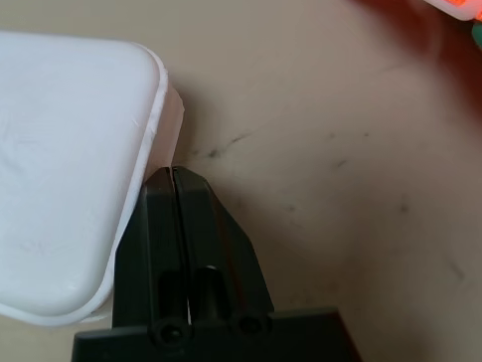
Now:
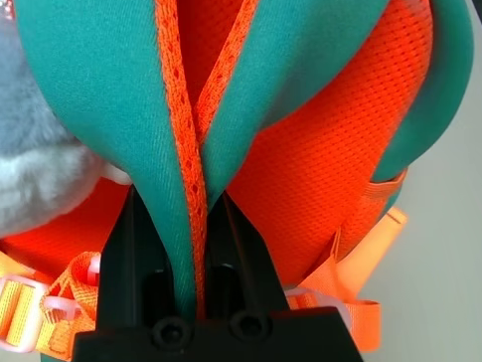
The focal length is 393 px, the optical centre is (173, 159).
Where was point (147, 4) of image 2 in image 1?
out of view
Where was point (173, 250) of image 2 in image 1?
moved
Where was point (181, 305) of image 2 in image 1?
moved
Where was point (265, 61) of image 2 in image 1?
out of view
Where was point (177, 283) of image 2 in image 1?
moved
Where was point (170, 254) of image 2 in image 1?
moved
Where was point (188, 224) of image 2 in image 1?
moved
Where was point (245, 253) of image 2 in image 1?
on the gripper
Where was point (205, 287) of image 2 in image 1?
moved
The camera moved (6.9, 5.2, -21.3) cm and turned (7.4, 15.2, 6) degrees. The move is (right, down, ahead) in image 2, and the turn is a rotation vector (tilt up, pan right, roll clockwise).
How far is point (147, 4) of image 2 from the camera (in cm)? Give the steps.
Match in image 1: out of view, so can't triangulate
Depth by eye: about 7.7 cm
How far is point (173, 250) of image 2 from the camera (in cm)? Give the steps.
Match in image 1: it moved, so can't triangulate
Depth by eye: about 8.7 cm
